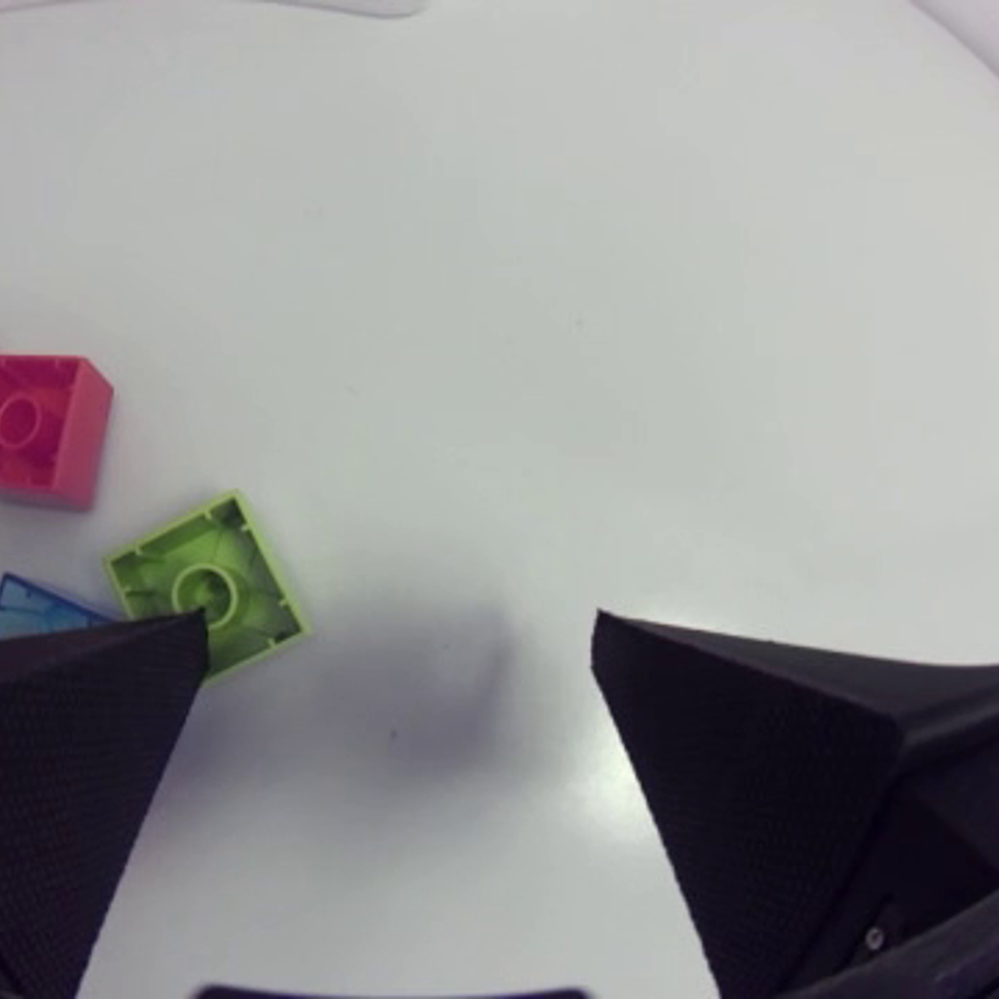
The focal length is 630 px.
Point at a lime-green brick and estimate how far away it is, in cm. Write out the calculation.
Location: (201, 567)
Edges: (169, 525), (240, 664)
Apparent size = sqrt((240 - 169)**2 + (664 - 525)**2) = 156 px
Actual size ~ 3.1 cm
Depth = focal length * actual size / apparent size = 630 * 3.1 / 156 = 12.5 cm
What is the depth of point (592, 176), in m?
0.17
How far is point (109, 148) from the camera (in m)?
0.17
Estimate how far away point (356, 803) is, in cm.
12.6
